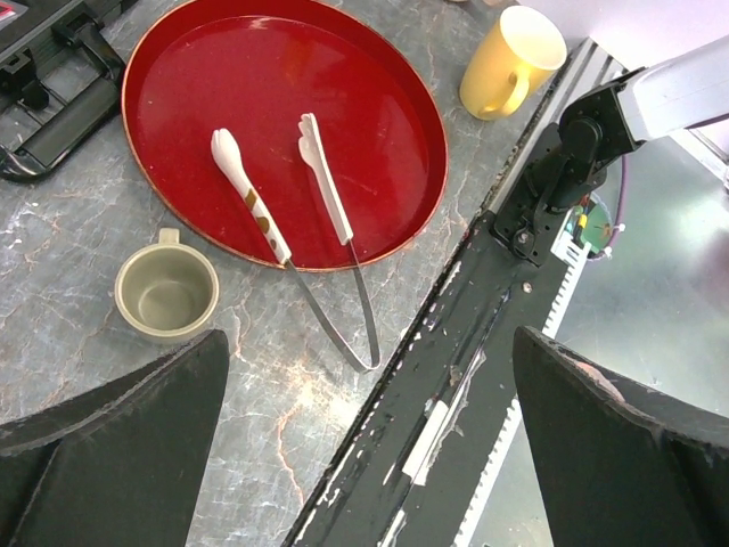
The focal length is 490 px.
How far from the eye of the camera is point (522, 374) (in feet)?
0.446

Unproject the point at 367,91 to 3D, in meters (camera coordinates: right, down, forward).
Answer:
(0.003, -0.192, 0.522)

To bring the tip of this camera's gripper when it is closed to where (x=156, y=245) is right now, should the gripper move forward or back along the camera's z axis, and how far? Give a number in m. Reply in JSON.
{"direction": "forward", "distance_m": 0.194}

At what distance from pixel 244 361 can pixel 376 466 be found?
0.136 meters

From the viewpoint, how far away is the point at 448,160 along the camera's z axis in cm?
49.9

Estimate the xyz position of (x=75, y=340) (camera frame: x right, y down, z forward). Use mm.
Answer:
(-207, 48, 355)

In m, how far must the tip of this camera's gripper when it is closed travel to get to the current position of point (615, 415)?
0.078

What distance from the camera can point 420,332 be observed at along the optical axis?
45.3 cm

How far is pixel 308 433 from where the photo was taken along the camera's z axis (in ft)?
1.276

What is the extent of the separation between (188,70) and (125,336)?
25.1 centimetres

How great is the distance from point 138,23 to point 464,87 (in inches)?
13.37

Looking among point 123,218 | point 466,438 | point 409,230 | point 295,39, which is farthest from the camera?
point 295,39

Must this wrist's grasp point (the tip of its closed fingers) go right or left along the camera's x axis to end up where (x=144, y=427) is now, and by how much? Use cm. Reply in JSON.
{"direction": "left", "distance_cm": 4.3}

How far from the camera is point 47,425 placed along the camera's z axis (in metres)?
0.078

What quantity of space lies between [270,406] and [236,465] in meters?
0.049

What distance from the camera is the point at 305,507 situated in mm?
376

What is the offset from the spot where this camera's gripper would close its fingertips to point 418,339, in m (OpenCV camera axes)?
(0.048, 0.041, 0.300)

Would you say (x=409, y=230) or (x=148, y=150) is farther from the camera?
(x=409, y=230)

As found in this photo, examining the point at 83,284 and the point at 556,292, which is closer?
the point at 83,284

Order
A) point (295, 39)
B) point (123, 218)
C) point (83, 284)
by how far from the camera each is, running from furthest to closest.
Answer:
point (295, 39) → point (123, 218) → point (83, 284)

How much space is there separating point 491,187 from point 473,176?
0.085ft

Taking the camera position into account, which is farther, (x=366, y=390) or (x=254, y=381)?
(x=366, y=390)

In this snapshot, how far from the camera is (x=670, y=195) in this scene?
651mm

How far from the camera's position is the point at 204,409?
0.417 feet

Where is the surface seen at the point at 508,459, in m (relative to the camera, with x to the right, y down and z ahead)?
(0.130, 0.168, 0.439)

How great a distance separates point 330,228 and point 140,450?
36.6 cm

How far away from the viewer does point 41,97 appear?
0.384m
